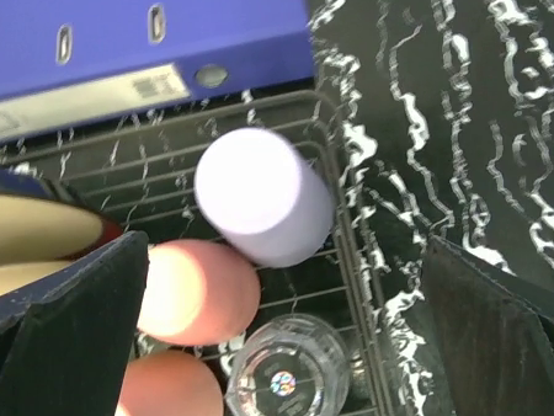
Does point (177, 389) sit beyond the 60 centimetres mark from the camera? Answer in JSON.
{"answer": false}
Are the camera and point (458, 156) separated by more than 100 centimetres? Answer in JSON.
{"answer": false}
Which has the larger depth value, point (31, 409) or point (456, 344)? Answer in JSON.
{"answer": "point (456, 344)"}
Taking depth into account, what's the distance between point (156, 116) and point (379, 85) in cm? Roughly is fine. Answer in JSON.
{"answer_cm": 21}
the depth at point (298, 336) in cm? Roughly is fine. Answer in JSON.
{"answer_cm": 29}
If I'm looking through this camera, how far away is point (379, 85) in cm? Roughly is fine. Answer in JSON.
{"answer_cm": 43}
